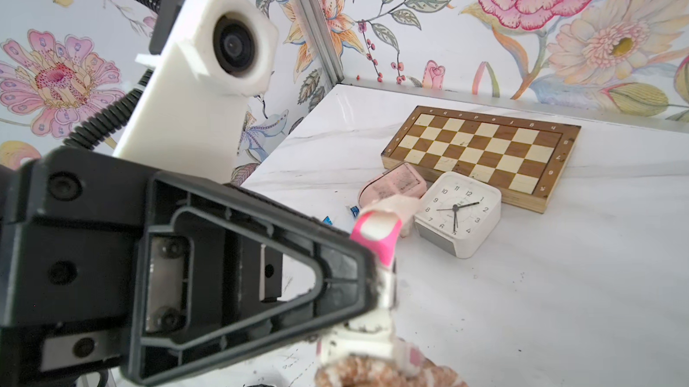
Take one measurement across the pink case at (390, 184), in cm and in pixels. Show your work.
Real size ≈ 8.7 cm
Edge pixels: (361, 190), (423, 178)
Size in the image = sqrt((423 - 361)^2 + (190 - 178)^2) = 63 px
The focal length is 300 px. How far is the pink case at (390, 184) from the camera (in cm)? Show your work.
Distance = focal length * real size / size in the image = 300 * 8.7 / 63 = 41.4 cm
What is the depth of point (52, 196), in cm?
8.0
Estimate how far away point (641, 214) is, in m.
0.326
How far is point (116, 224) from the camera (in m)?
0.091
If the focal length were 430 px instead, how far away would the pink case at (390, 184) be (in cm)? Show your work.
Distance = focal length * real size / size in the image = 430 * 8.7 / 63 = 59.4 cm
